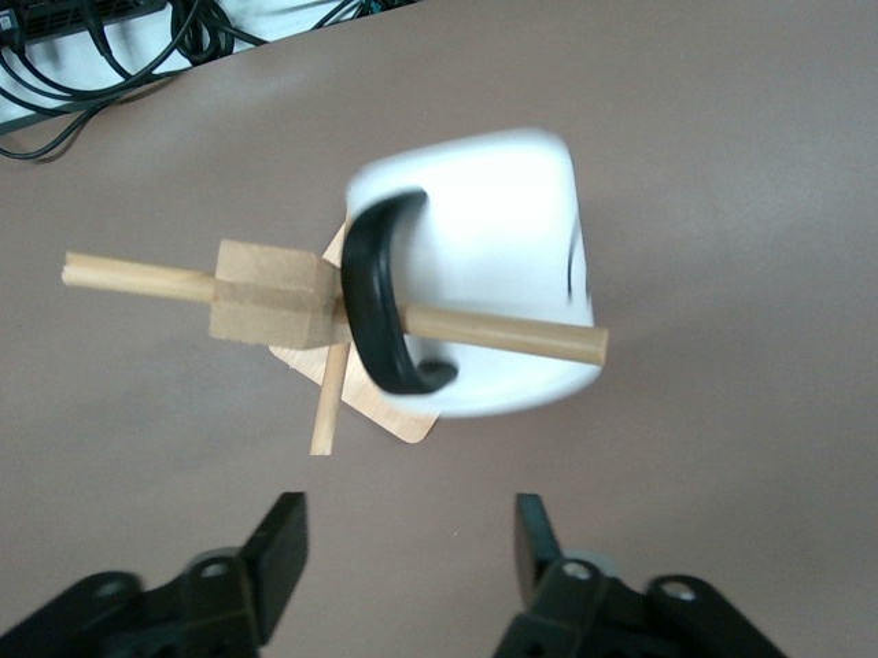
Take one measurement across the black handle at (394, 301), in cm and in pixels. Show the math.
True span ≈ 5.8 cm
Endpoints: (378, 204), (410, 394)
Span in pixels = sqrt((410 - 378)^2 + (394 - 204)^2) = 193 px
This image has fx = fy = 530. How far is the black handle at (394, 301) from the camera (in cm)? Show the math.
Depth = focal length * true span / span in pixels = 530 * 5.8 / 193 = 15.9 cm
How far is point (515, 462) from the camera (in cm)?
47.3
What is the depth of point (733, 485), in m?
0.473
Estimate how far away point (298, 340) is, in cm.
13.7
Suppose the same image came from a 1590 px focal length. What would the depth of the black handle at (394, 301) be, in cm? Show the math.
Depth = focal length * true span / span in pixels = 1590 * 5.8 / 193 = 47.8 cm
